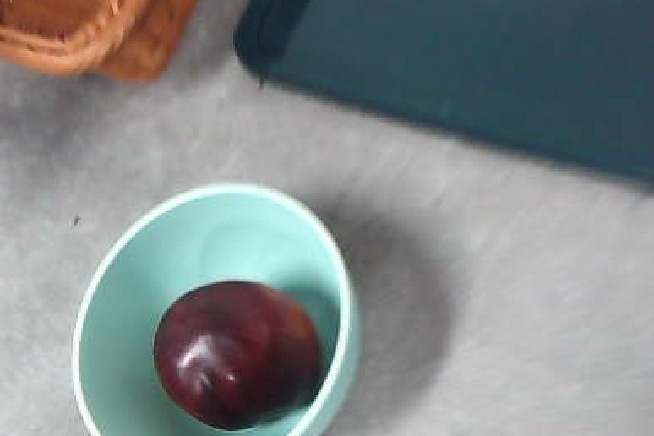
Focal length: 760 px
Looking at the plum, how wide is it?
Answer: about 6.4 cm
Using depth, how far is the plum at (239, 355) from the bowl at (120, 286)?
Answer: about 7.2 cm
